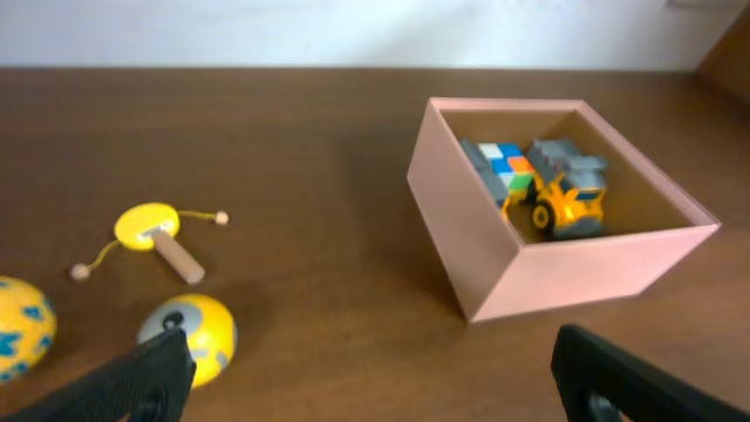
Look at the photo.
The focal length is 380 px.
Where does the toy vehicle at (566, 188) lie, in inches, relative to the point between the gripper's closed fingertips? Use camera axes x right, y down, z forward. (7.5, -2.3, 11.1)
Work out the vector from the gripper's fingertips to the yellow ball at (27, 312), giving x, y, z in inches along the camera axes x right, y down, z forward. (-8.1, 1.0, 5.1)
